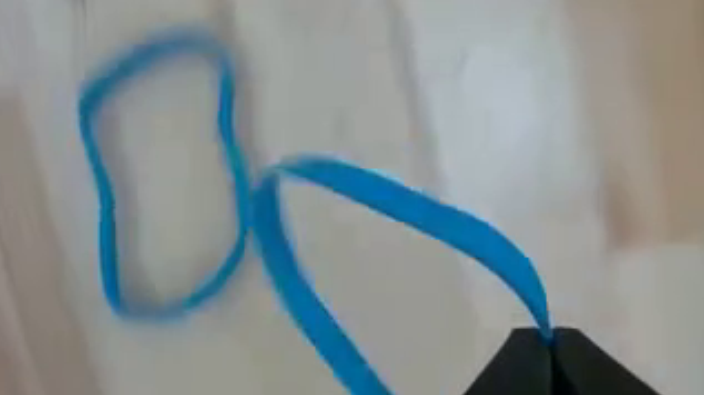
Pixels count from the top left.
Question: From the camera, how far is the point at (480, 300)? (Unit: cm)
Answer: 19.2 centimeters

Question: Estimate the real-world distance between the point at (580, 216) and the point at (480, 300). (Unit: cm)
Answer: 3.7 centimeters

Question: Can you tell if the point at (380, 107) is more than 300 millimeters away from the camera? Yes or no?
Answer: no

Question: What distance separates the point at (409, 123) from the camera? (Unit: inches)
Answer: 7.6 inches

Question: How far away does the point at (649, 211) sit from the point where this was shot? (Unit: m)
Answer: 0.195 meters

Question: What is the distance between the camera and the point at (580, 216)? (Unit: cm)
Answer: 19.4 centimeters

